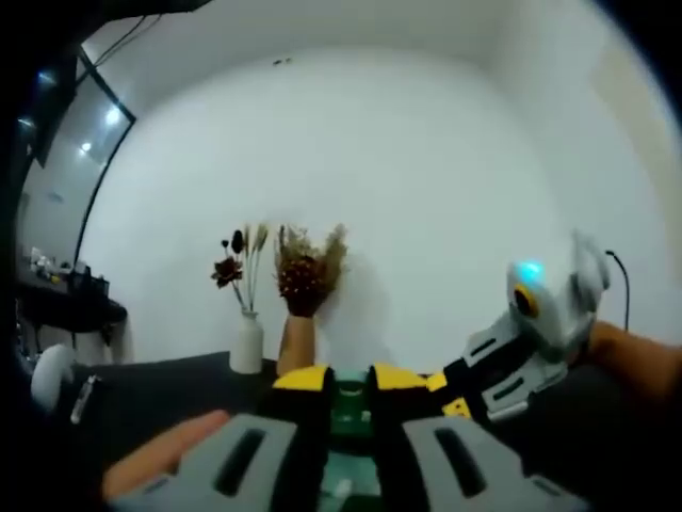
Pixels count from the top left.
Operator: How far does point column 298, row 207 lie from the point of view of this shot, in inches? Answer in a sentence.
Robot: Along the camera's viewing axis, point column 298, row 207 is 26.4 in out.
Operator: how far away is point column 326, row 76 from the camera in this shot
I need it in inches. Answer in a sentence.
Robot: Along the camera's viewing axis, point column 326, row 76 is 33.9 in out.
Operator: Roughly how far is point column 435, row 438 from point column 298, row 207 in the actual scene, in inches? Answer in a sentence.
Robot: Going straight from point column 435, row 438 to point column 298, row 207 covers 27.0 in.
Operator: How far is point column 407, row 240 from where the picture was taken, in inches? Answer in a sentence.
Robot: Relative to the camera, point column 407, row 240 sits at a depth of 24.5 in.
